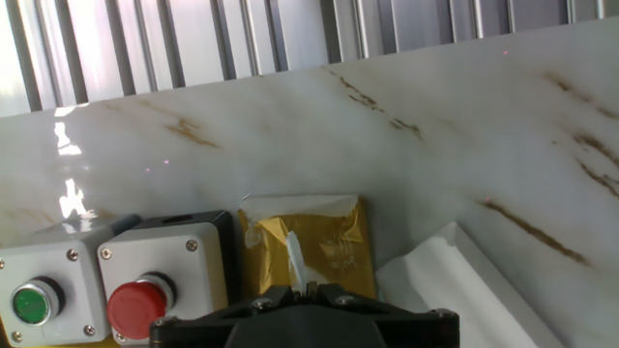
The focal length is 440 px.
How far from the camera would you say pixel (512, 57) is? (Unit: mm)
303 mm

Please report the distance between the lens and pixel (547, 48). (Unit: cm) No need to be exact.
30 cm

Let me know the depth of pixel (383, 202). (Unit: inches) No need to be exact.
13 in

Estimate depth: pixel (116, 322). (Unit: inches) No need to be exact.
10 in

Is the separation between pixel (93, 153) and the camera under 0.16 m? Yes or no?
no

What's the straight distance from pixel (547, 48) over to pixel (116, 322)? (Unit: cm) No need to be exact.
33 cm

